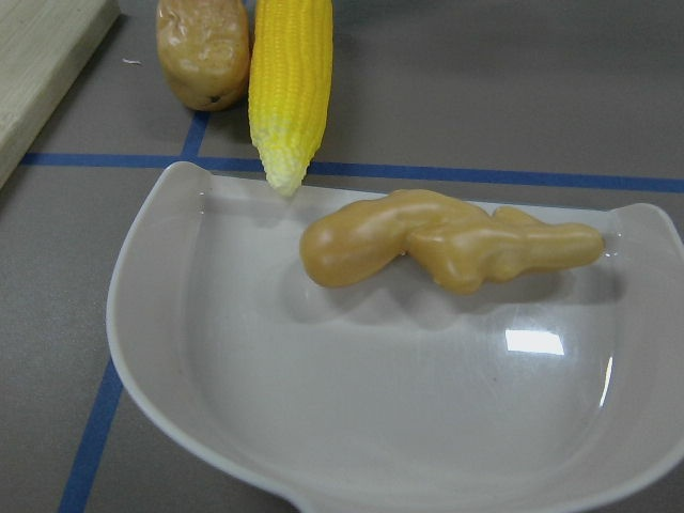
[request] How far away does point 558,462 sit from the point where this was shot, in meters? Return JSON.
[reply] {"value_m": 0.19}
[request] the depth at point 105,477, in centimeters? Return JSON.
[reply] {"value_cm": 19}
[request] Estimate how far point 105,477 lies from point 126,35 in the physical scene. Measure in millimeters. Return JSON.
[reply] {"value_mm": 303}
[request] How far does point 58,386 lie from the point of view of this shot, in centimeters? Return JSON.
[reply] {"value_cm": 21}
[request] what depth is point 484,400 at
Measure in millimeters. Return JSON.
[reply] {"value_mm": 206}
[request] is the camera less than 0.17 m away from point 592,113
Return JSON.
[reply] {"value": false}
